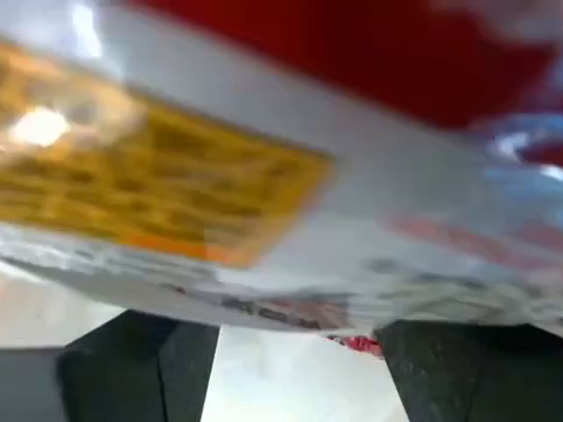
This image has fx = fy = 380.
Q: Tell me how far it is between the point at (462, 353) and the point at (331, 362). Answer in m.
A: I'd say 0.077 m.
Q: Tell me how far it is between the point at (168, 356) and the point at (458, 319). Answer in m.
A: I'd say 0.050 m.
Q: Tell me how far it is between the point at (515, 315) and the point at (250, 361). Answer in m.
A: I'd say 0.092 m.
